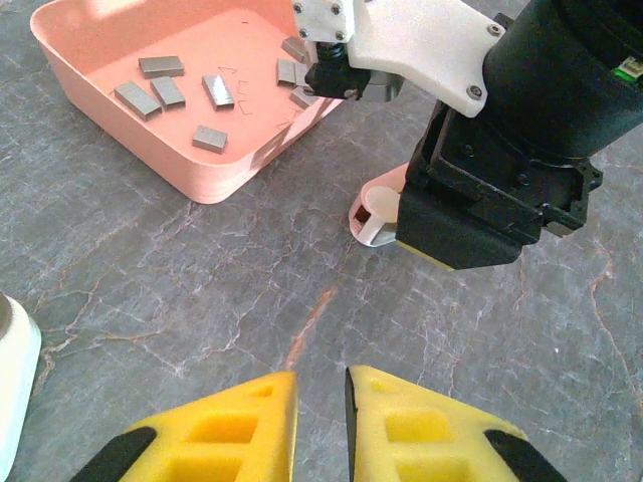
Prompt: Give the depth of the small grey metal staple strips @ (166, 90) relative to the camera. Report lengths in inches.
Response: ~9.6 in.

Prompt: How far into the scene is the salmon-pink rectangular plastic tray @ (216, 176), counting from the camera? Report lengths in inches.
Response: ~7.6 in.

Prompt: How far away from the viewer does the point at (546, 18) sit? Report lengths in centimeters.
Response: ~12.1 cm.

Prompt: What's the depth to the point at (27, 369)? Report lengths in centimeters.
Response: ~14.8 cm.

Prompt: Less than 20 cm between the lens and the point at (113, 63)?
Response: No.

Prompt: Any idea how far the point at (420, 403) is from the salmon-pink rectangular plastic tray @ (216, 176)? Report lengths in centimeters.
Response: ~15.2 cm.

